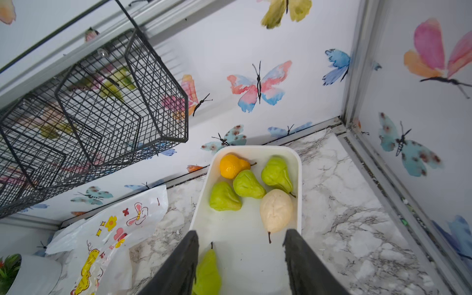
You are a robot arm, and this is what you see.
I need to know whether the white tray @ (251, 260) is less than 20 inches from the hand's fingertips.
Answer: Yes
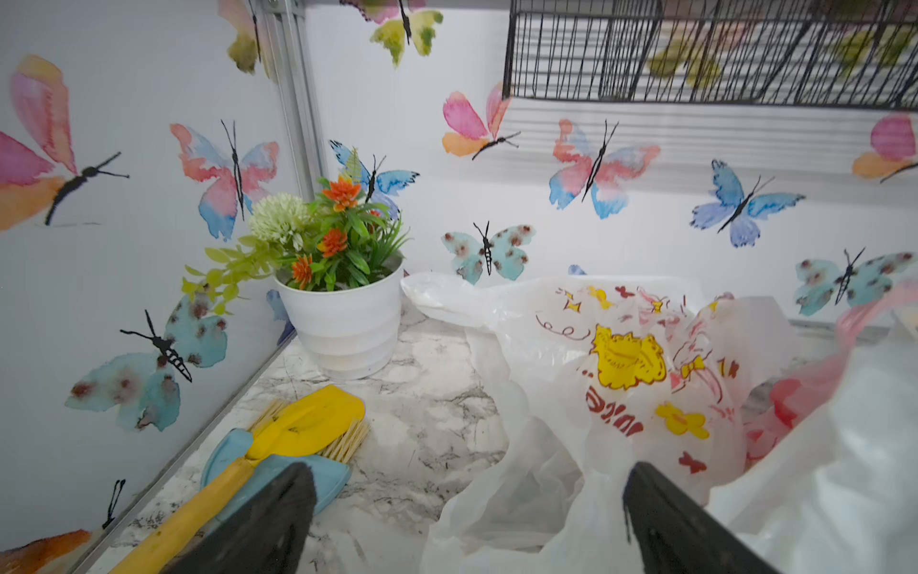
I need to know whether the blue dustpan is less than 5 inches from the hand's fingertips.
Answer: No
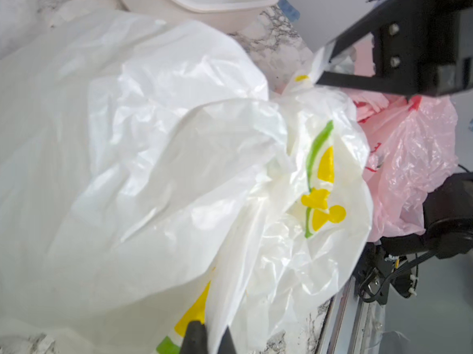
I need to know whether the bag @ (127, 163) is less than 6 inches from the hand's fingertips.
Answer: Yes
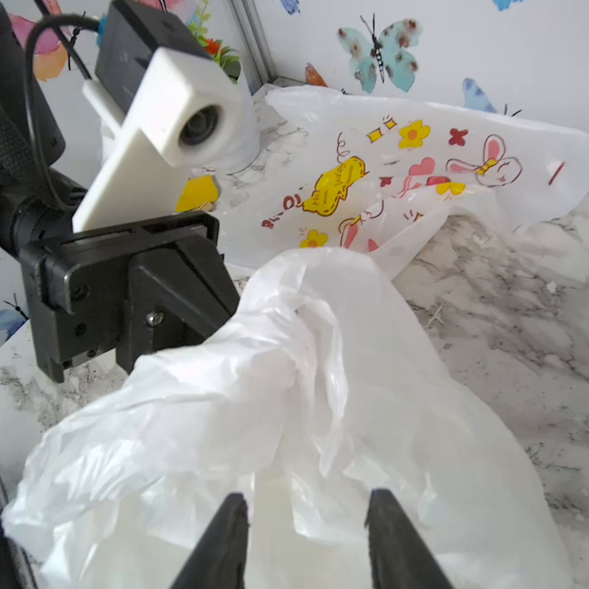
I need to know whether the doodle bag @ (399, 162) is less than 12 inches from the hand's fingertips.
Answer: No
